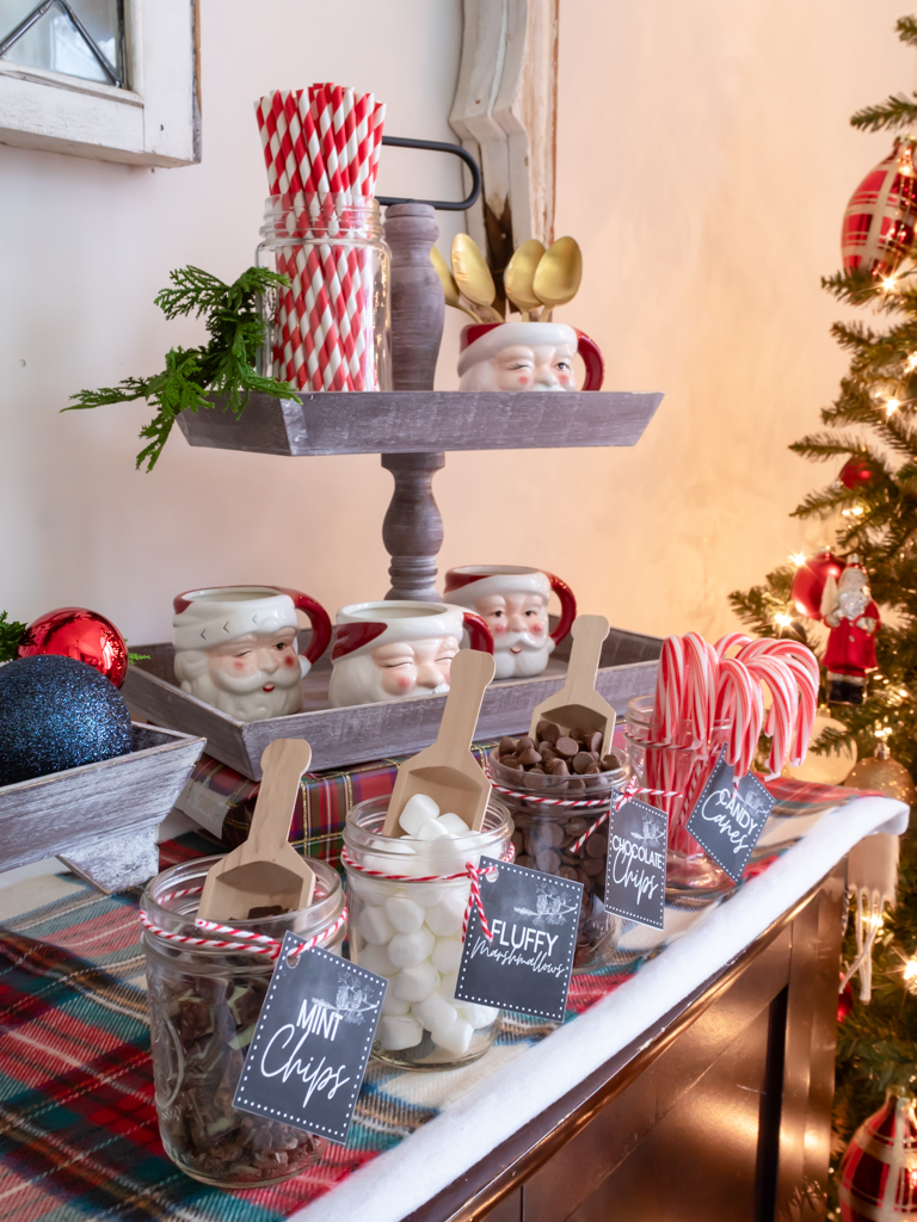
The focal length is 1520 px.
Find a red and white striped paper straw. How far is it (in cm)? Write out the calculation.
Location: (326, 270)
Edges: (319, 85), (328, 388)
Apparent size = sqrt((328 - 319)^2 + (388 - 85)^2) = 303 px
Physical size ≈ 19.0 cm
Depth = focal length * physical size / apparent size = 1520 * 19.0 / 303 = 95.3 cm
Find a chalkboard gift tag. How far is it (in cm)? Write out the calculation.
Location: (311, 1042)
Edges: (294, 1125), (333, 955)
Apparent size = sqrt((333 - 294)^2 + (1125 - 955)^2) = 174 px
Physical size ≈ 7.7 cm
Depth = focal length * physical size / apparent size = 1520 * 7.7 / 174 = 67.3 cm
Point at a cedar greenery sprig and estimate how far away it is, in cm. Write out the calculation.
Location: (204, 359)
Edges: (139, 467), (272, 271)
Apparent size = sqrt((272 - 139)^2 + (467 - 271)^2) = 237 px
Physical size ≈ 14.8 cm
Depth = focal length * physical size / apparent size = 1520 * 14.8 / 237 = 94.9 cm
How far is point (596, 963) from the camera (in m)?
0.829
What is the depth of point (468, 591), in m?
1.082
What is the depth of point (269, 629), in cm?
94.6
